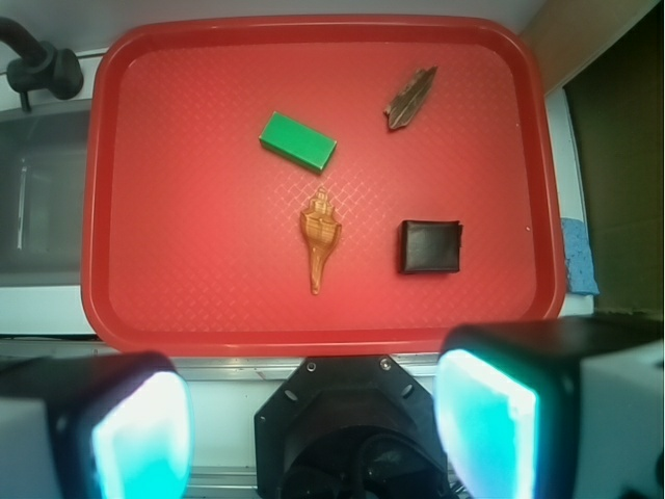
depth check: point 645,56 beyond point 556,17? No
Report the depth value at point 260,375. 28.8 cm
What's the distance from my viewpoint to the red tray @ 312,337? 28.3 cm
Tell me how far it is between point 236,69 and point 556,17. 28.8 cm
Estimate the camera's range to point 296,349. 27.9 cm
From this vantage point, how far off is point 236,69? 31.2 cm
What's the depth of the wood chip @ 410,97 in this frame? 30.3 cm
